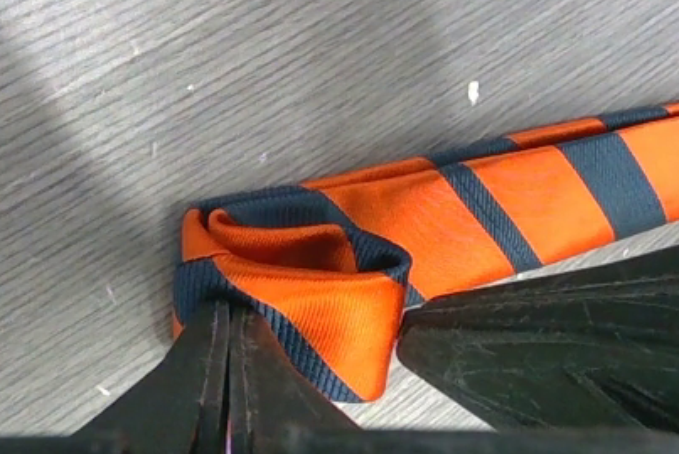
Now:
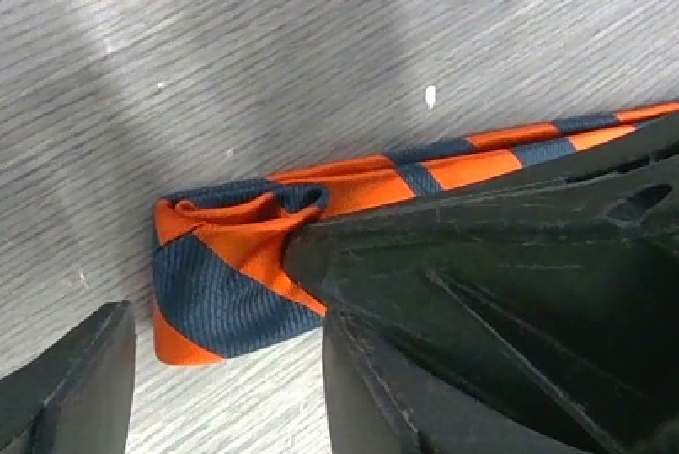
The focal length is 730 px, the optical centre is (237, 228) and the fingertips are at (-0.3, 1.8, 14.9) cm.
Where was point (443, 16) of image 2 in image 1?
[488, 6]
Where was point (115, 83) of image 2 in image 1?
[143, 87]
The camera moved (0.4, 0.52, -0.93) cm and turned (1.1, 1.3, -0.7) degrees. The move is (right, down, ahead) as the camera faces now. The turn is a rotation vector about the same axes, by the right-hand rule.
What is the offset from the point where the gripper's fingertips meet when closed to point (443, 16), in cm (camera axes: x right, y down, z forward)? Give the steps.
In image 1: (488, 6)
Lens distortion: small
Without the rotation = (488, 6) rotated by (-1.1, -1.3, 0.7) degrees = (471, 26)
Disparity in x = 471 - 443 = 28 px
Pixels from centre = 471 - 237 = 234 px
Depth = (focal length * move right - pixels from centre * move ahead) / disparity = (730 * 0.4 - 234 * (-0.93)) / 28 = (292 - (-217.62)) / 28 = 509.62 / 28 = 18.2 cm
Right of the camera = (x - centre x) * depth / focal length = (443 - 237) * 18.2 / 730 = 5.1 cm
Down from the camera = (y - centre y) * depth / focal length = (16 - 228) * 18.2 / 730 = -5.3 cm
Offset = (right, down, depth) - fingertips = (5.1, -5.3, 18.2) - (-0.3, 1.8, 14.9) = (5.4, -7.1, 3.3) cm
Would closing now pinch that exact spot? no
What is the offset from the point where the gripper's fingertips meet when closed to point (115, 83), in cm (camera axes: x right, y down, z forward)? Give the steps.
In image 1: (143, 87)
Lens distortion: small
Without the rotation = (143, 87) rotated by (-1.1, -1.3, 0.7) degrees = (128, 100)
Disparity in y = 100 - 83 = 17 px
Pixels from centre = 100 - 228 = -128 px
Depth = (focal length * move down - pixels from centre * move ahead) / disparity = (730 * 0.52 - (-128) * (-0.93)) / 17 = (379.6 - 119.04) / 17 = 260.56 / 17 = 15.3 cm
Right of the camera = (x - centre x) * depth / focal length = (115 - 237) * 15.3 / 730 = -2.6 cm
Down from the camera = (y - centre y) * depth / focal length = (83 - 228) * 15.3 / 730 = -3.0 cm
Offset = (right, down, depth) - fingertips = (-2.6, -3.0, 15.3) - (-0.3, 1.8, 14.9) = (-2.3, -4.8, 0.4) cm
Would closing now pinch that exact spot? no
